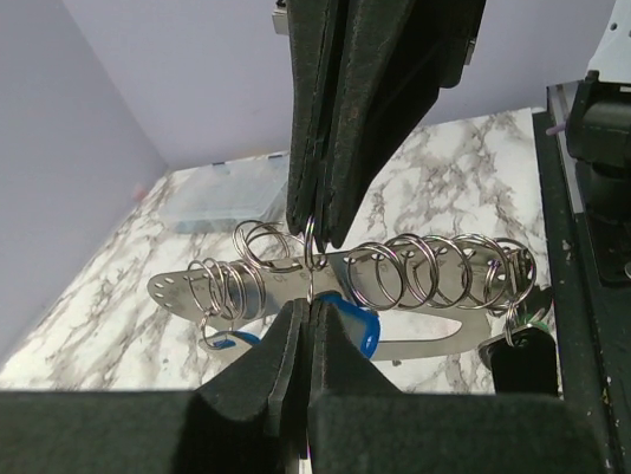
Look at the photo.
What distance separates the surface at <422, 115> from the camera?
17.3 cm.
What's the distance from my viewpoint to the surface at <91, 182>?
83.4 cm.
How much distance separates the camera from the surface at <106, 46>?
85.0 cm.
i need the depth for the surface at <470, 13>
15.3 cm.
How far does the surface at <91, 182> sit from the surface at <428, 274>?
82.1 cm.
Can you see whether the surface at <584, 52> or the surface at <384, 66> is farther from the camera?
The surface at <584, 52>.
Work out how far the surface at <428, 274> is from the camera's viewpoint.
14.4 cm.
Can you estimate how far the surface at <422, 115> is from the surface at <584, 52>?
61.9 cm.
